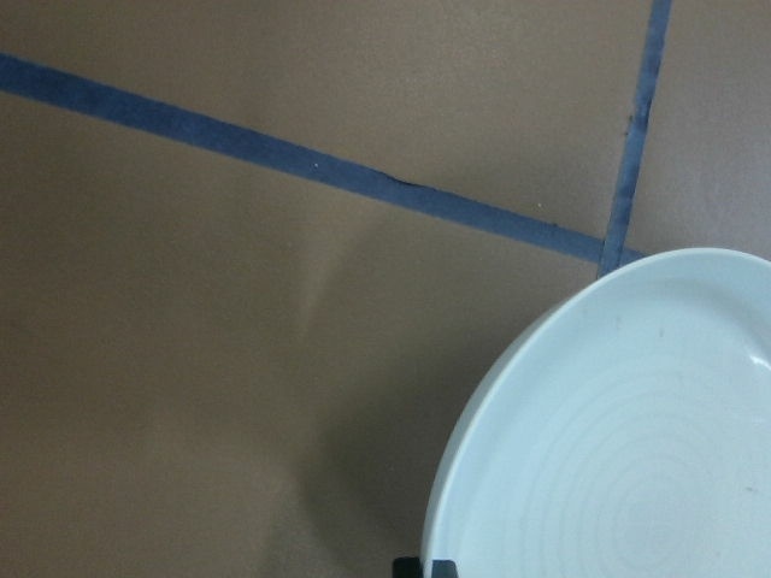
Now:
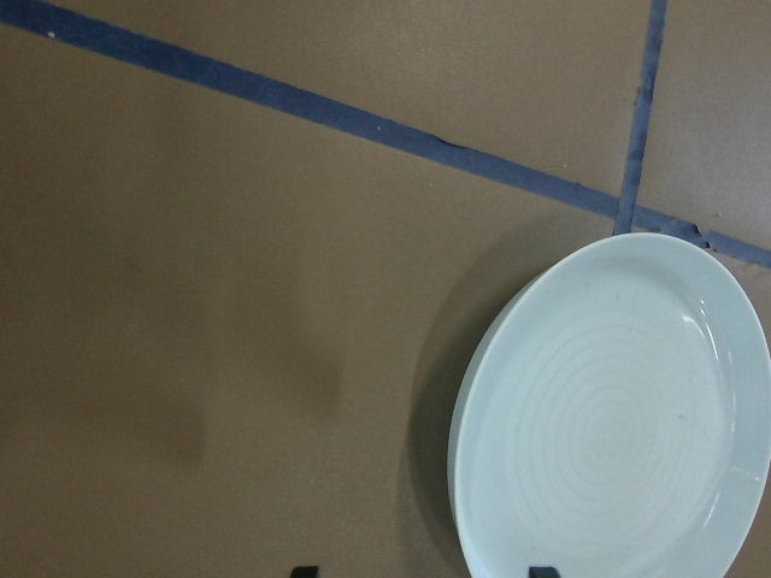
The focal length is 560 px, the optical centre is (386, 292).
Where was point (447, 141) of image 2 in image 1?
[399, 179]
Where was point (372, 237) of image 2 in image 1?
[307, 288]
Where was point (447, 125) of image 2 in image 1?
[399, 161]
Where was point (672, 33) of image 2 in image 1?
[673, 53]
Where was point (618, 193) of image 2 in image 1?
[603, 234]
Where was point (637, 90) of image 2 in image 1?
[629, 118]
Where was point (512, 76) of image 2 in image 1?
[478, 104]
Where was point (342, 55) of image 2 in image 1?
[274, 83]
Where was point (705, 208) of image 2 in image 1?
hidden
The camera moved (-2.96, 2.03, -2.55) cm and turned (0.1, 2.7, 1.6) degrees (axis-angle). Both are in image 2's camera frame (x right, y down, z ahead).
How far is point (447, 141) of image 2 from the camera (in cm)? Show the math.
In image 1: (399, 179)
Lens distortion: small
Corrected for the turn = (399, 179) rotated by (-0.1, -2.7, -1.6) degrees = (369, 180)
Disparity in x = 369 - 447 = -78 px
Pixels from centre = 369 - 386 = -17 px
Depth = (focal length * move right - pixels from centre * move ahead) / disparity = (560 * (-2.96) - (-17) * (-2.55)) / (-78) = (-1657.6 - 43.35) / (-78) = -1700.95 / (-78) = 21.8 cm
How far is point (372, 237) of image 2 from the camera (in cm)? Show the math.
In image 1: (307, 288)
Lens distortion: small
Corrected for the turn = (307, 288) rotated by (-0.1, -2.7, -1.6) degrees = (280, 292)
Disparity in x = 280 - 372 = -92 px
Pixels from centre = 280 - 386 = -106 px
Depth = (focal length * move right - pixels from centre * move ahead) / disparity = (560 * (-2.96) - (-106) * (-2.55)) / (-92) = (-1657.6 - 270.3) / (-92) = -1927.9 / (-92) = 21.0 cm
